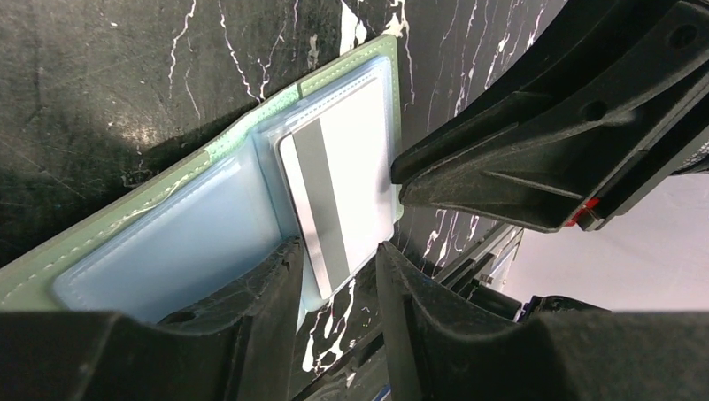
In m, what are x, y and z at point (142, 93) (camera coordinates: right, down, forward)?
(-0.052, -0.026, 0.092)

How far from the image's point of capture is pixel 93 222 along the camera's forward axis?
86mm

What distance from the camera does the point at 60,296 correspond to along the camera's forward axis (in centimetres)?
8.0

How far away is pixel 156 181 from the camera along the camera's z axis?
0.319 feet

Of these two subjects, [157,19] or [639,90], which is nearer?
[157,19]

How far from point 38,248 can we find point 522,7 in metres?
0.348

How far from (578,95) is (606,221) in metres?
0.070

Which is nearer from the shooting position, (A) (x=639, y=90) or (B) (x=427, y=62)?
(A) (x=639, y=90)

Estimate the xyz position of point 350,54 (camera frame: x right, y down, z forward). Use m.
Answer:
(-0.001, -0.057, 0.149)

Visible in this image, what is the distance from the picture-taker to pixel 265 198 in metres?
0.129

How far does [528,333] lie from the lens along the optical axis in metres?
0.035

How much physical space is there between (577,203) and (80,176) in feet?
0.609

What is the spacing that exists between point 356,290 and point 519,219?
0.324 feet

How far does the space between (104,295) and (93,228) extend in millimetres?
16

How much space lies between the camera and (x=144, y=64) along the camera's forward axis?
0.091 meters

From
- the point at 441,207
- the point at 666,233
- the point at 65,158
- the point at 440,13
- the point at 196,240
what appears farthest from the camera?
the point at 666,233

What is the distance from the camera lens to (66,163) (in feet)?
0.275

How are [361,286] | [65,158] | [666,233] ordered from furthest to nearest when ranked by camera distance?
[666,233]
[361,286]
[65,158]

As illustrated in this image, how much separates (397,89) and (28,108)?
14.4cm

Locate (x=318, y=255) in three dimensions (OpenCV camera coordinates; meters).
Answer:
(-0.015, 0.023, 0.158)

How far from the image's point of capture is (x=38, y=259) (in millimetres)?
78

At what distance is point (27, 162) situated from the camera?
78 mm
